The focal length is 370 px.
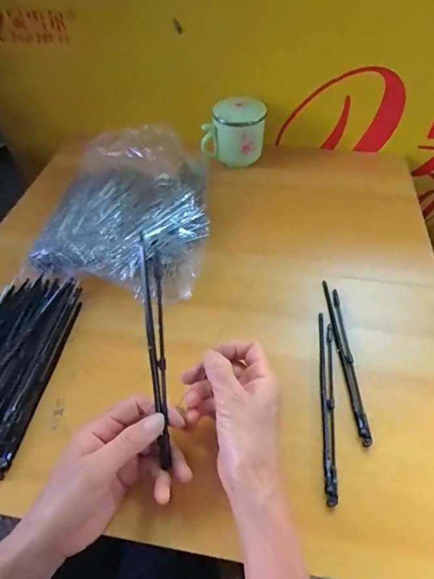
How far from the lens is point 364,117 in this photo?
0.591 metres

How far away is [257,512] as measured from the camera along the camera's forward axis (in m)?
0.251

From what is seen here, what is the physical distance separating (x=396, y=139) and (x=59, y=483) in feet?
2.164

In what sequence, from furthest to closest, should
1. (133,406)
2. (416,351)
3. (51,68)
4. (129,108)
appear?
(129,108) → (51,68) → (416,351) → (133,406)

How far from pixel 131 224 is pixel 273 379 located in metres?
0.271

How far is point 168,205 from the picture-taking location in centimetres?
48.9

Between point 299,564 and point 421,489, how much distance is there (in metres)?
0.136

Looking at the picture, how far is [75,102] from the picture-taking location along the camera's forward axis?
75.6 cm

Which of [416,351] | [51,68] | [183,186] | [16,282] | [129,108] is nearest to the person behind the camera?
[416,351]

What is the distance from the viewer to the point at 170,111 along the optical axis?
0.993 m

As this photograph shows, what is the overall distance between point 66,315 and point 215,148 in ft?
1.141

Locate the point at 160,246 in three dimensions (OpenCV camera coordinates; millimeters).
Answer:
(-70, -53, 460)

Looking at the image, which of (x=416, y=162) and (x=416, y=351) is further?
(x=416, y=162)

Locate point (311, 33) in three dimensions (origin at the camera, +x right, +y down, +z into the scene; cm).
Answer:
(15.3, -41.3, 59.8)

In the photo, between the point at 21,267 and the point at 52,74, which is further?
the point at 52,74

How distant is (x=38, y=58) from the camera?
1.818ft

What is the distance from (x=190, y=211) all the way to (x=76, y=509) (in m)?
0.355

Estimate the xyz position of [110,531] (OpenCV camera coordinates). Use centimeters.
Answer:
(-8.5, 19.2, 29.4)

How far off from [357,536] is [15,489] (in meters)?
0.282

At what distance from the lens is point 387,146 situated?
0.620m

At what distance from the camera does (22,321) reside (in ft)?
1.337

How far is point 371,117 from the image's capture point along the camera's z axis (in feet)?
1.934
